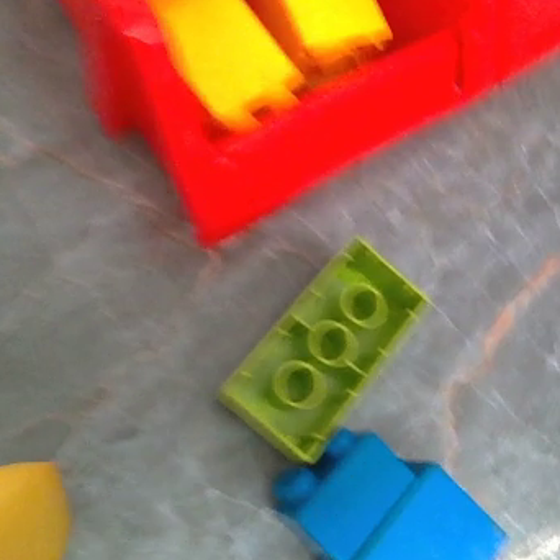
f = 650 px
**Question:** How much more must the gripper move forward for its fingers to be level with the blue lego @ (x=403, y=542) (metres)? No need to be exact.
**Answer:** 0.05 metres.

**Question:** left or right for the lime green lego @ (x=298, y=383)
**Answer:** Should be left.

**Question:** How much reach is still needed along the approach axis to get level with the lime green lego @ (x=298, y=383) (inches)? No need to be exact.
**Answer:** 3 inches more.

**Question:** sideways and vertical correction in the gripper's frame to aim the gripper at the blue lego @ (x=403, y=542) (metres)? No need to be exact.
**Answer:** Move 0.01 metres to the right and 0.07 metres down.

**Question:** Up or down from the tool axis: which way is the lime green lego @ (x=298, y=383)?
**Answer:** Move down.

